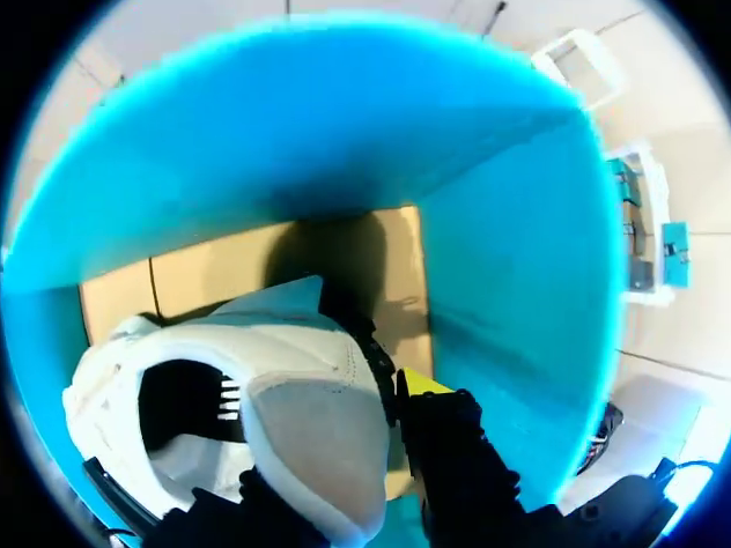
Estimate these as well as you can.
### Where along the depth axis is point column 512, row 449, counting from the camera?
From where the picture was taken, point column 512, row 449 is about 8.0 centimetres away.

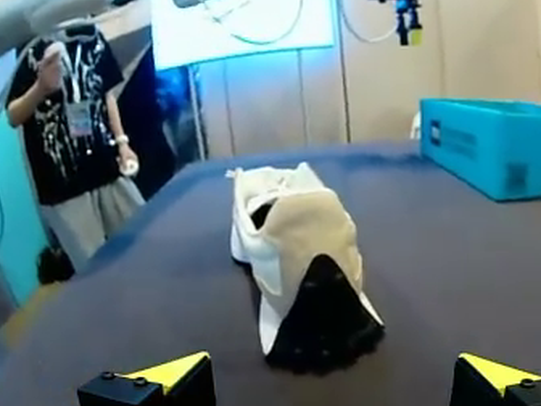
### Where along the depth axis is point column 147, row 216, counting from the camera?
From where the picture was taken, point column 147, row 216 is about 61.8 centimetres away.

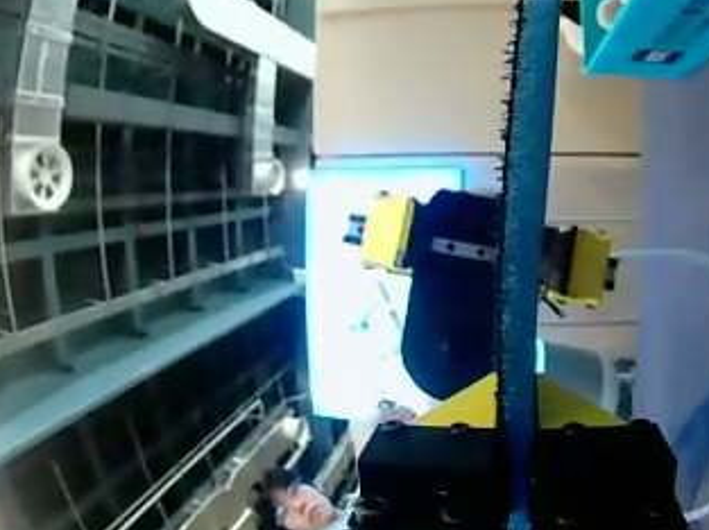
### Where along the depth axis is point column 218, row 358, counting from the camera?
From where the picture was taken, point column 218, row 358 is about 696.9 centimetres away.

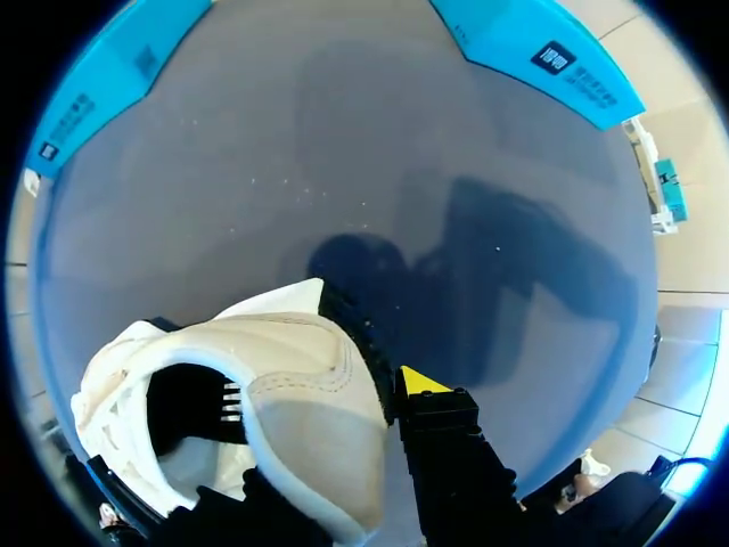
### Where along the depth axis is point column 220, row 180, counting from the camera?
From where the picture was taken, point column 220, row 180 is about 14.4 centimetres away.

